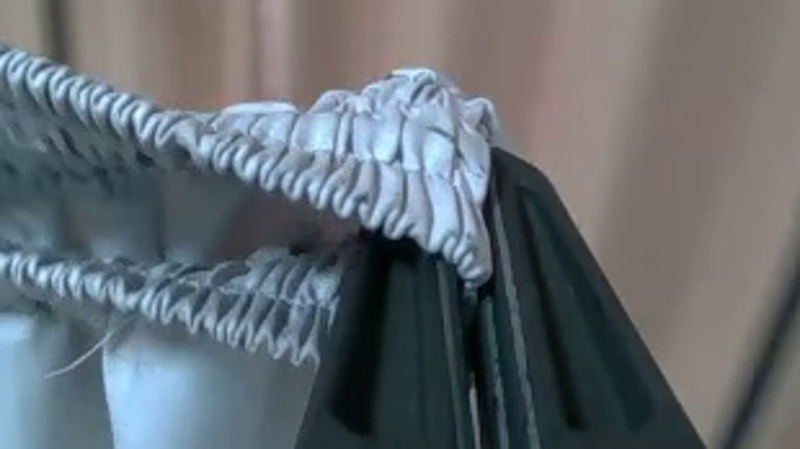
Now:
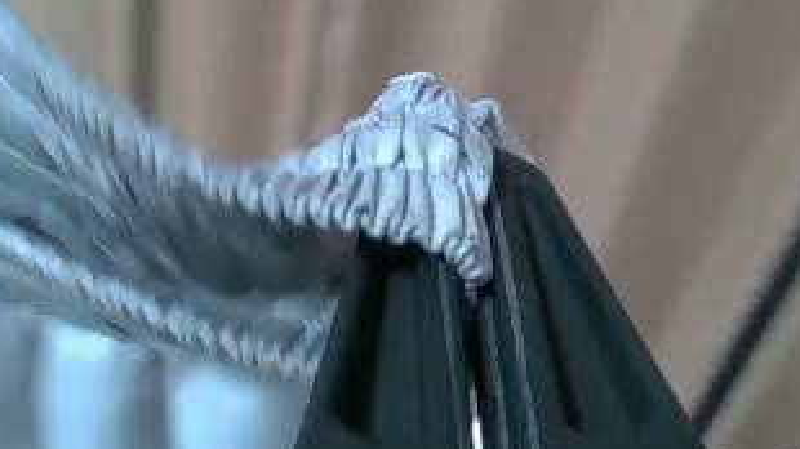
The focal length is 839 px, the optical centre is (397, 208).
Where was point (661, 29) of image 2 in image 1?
[608, 97]
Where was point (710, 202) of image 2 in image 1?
[682, 269]
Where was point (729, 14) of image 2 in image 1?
[676, 75]
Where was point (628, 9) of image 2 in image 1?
[571, 79]
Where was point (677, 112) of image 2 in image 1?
[635, 180]
